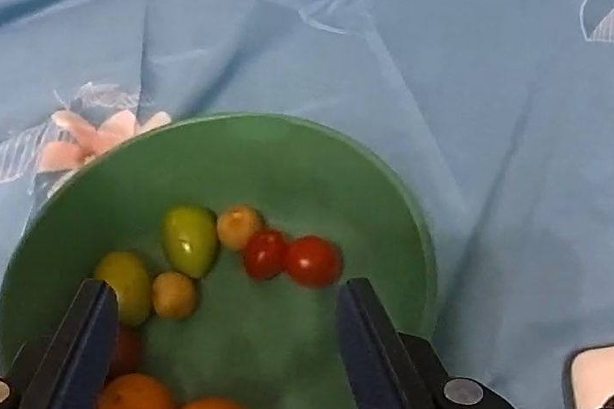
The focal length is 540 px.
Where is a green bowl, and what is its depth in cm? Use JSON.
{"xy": [259, 346], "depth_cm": 27.5}
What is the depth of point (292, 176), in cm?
29.6
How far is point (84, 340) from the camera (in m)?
0.09
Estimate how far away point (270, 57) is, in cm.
44.2
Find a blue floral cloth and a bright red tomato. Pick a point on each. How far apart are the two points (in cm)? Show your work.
Blue floral cloth: pixel (500, 2), depth ≈ 46.2 cm
Bright red tomato: pixel (312, 260), depth ≈ 28.1 cm
Offset in the image plane ≈ 30.2 cm
Depth offset = 46.2 - 28.1 = 18.1 cm
Distance = √(offset in the image plane² + depth offset²) = √(30.2² + 18.1²) = 35.2 cm
